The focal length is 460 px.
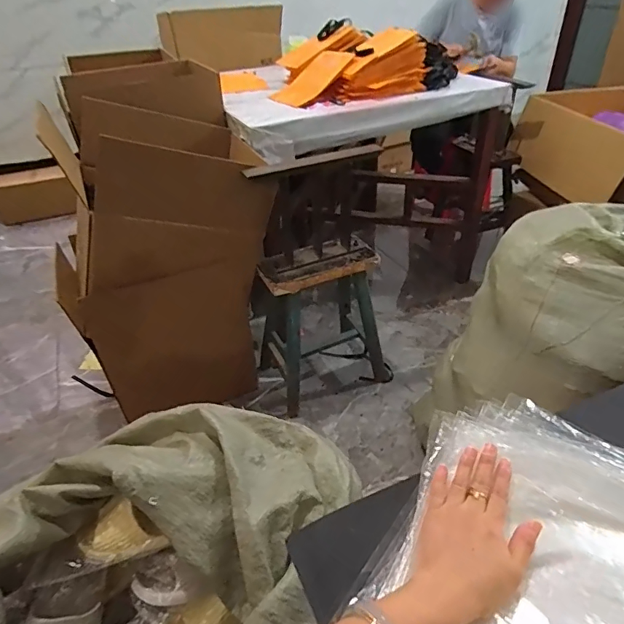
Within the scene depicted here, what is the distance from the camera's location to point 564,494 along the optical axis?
1.433ft

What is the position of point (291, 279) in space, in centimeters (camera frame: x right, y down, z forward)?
(-5.9, -9.2, 132.4)

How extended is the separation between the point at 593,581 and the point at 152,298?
122.6 cm

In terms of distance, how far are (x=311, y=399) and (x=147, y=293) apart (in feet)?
2.22

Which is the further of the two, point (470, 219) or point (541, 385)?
point (470, 219)

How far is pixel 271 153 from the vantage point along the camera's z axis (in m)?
1.45

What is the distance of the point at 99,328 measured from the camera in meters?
1.31

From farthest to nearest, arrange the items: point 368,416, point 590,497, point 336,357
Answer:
point 336,357 → point 368,416 → point 590,497

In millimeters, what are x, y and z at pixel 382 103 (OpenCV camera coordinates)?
(251, -741, 1643)

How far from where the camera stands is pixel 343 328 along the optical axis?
1851 millimetres

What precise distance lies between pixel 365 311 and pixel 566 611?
3.932 feet

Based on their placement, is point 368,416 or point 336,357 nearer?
point 368,416

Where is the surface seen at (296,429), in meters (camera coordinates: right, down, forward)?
(-0.028, 0.215, 0.824)

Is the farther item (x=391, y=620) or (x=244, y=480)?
(x=244, y=480)

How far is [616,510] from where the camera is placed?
1.379 feet

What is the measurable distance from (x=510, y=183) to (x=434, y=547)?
2.32 metres

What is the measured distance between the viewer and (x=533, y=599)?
37.4cm

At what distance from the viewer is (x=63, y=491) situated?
681 mm

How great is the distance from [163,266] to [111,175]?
0.29m

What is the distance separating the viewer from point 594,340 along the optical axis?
2.894ft

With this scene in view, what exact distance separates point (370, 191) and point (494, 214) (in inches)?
29.31

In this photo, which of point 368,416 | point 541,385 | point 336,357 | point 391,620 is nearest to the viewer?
point 391,620

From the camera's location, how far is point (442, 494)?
440 mm
